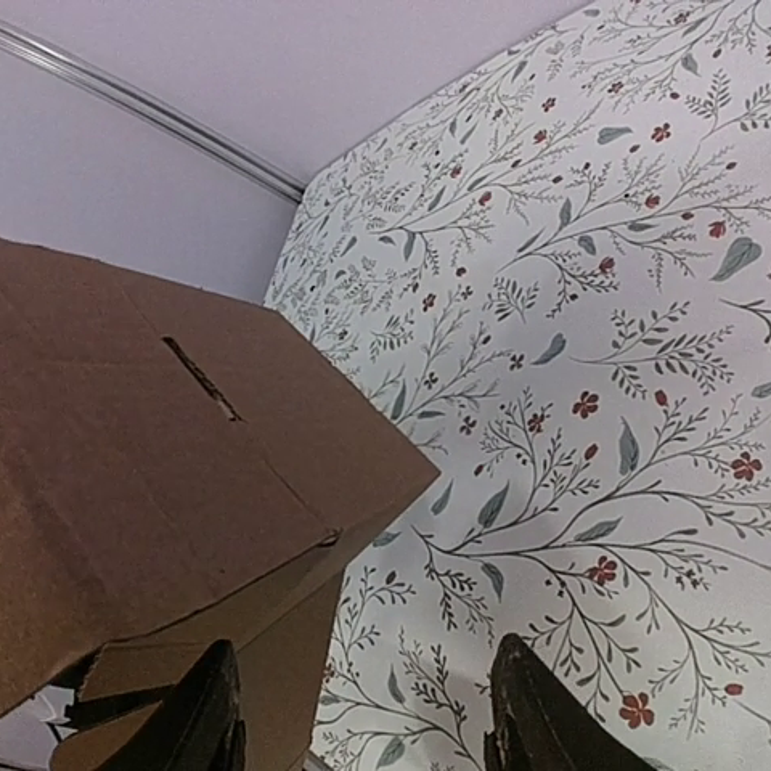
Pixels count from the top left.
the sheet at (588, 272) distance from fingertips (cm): 30.4
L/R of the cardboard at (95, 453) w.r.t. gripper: left
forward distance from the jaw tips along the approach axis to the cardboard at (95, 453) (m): 0.012
